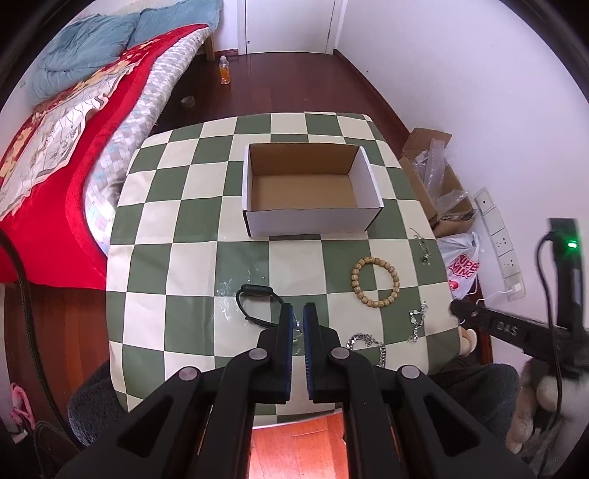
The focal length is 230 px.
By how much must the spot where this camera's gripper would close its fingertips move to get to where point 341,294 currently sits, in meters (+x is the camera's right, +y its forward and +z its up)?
(0.063, 0.170, -0.026)

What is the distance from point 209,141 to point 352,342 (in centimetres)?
43.9

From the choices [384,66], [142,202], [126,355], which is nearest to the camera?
[126,355]

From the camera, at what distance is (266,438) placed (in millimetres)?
537

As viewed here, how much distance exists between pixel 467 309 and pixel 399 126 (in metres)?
1.319

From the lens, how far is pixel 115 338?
0.240m

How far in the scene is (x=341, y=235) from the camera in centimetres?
33.5

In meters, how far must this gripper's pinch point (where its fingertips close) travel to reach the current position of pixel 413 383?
0.085

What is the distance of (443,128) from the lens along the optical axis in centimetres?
78.1

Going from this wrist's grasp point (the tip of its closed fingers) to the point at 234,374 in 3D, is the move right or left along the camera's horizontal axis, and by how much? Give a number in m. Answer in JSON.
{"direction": "left", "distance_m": 0.019}

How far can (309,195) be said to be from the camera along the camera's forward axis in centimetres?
35.8

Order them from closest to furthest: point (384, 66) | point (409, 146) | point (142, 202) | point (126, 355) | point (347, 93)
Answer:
point (126, 355) < point (142, 202) < point (409, 146) < point (384, 66) < point (347, 93)

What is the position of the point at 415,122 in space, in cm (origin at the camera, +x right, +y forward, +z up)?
(65.7, 97.2, 70.2)

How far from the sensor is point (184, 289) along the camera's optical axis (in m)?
0.284

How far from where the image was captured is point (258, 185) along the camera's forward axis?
14.00 inches

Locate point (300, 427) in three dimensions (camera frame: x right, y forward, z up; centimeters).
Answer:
(1.6, 56.2, -56.9)

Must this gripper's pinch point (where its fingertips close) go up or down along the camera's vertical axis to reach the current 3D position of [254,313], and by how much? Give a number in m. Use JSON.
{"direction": "down", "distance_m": 0.048}

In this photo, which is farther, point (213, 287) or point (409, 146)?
point (409, 146)

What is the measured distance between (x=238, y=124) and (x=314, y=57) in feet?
6.415

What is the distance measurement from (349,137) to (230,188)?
0.273 metres

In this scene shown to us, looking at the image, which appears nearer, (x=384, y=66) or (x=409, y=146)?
(x=409, y=146)

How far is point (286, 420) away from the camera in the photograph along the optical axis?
0.229m

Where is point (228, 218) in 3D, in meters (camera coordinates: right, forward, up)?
(-0.103, 0.331, 0.047)

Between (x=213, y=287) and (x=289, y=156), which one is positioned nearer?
(x=213, y=287)

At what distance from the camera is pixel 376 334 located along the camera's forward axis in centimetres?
28.2

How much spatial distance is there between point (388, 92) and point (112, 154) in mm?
1508

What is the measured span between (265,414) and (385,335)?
0.193 m
